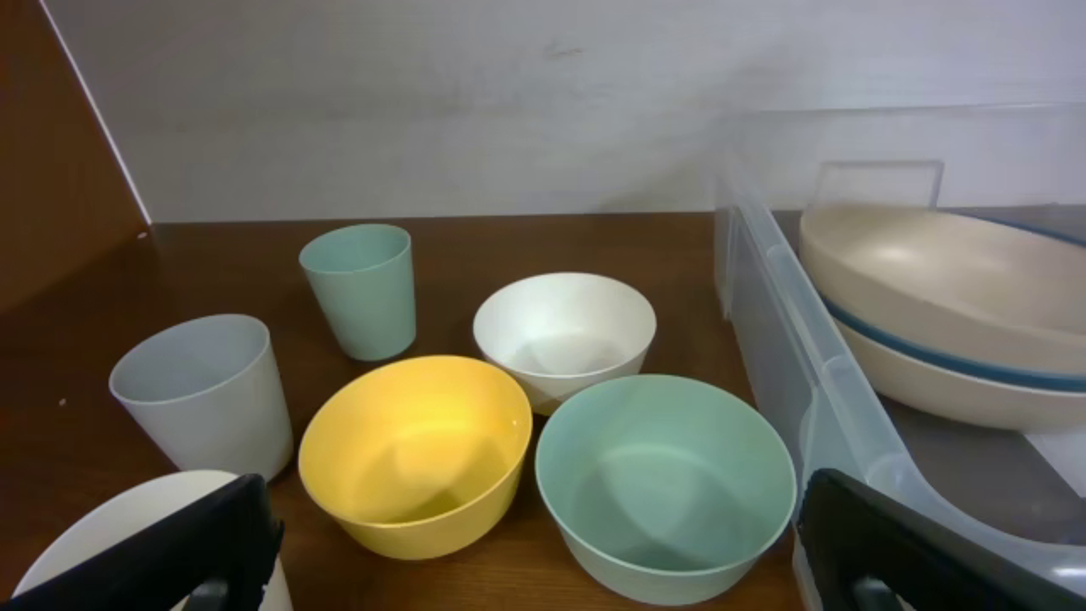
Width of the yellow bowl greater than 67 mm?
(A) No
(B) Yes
(B) Yes
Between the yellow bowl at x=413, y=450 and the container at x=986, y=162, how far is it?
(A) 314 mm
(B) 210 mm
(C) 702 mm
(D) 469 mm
(D) 469 mm
